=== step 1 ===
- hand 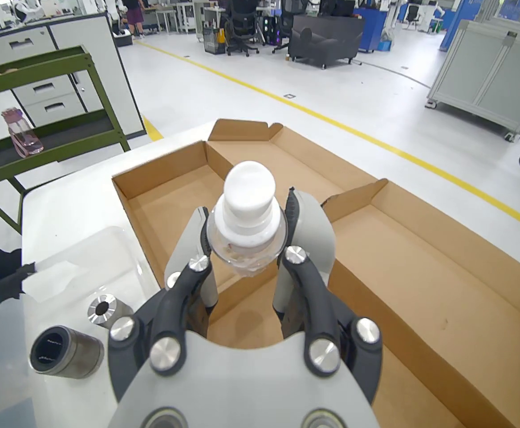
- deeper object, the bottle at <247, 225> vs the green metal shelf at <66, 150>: The green metal shelf.
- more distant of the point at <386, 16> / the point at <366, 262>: The point at <386, 16>.
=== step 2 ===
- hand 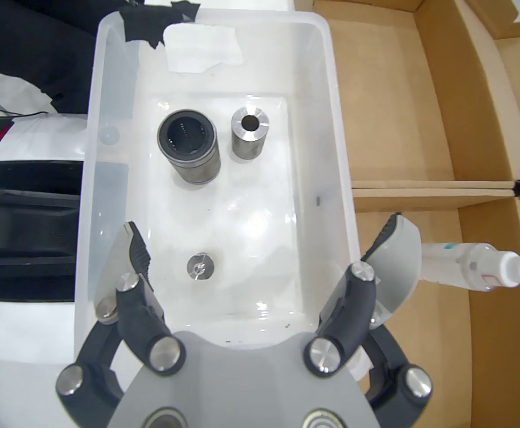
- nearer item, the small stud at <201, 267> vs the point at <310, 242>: The small stud at <201, 267>.
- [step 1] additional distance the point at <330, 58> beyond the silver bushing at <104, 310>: 2.51 metres.
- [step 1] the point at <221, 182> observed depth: 0.48 metres.
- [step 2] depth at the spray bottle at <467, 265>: 0.16 metres.
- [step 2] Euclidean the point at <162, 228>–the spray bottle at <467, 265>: 0.29 metres.
